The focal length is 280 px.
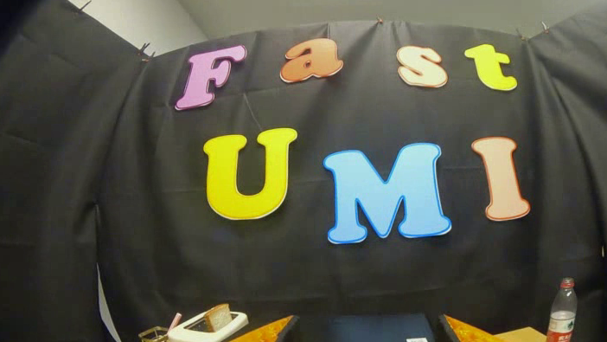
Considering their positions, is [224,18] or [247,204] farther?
[224,18]

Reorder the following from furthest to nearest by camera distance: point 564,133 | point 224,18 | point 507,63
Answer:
point 224,18 > point 507,63 > point 564,133

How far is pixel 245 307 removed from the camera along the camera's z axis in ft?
2.280

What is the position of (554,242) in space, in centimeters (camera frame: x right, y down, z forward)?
(71.7, 22.3, 53.5)

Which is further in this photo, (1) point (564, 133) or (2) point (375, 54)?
(2) point (375, 54)

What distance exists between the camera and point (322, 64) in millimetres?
932

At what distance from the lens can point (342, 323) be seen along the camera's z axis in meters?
0.435

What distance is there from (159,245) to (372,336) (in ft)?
2.465

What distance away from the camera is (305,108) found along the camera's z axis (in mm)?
871

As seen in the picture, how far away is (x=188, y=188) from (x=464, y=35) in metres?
1.228

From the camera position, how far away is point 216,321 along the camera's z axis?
48.5cm

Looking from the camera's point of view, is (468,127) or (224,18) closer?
(468,127)

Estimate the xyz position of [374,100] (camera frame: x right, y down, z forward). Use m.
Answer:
(0.211, -0.257, 0.832)

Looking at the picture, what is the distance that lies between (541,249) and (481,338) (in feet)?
2.613

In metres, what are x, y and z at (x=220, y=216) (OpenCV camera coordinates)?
(-0.255, 0.143, 0.798)

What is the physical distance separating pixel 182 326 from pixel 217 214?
405 millimetres

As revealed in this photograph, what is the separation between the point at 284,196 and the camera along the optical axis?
778 mm

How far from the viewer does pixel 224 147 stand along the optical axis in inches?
34.55

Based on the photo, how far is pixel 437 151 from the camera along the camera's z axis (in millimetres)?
729

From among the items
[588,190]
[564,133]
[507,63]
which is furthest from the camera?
[507,63]

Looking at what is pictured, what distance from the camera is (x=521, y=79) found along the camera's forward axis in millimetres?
750

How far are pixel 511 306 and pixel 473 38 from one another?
1.157 meters

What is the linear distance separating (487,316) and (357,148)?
67.8 cm
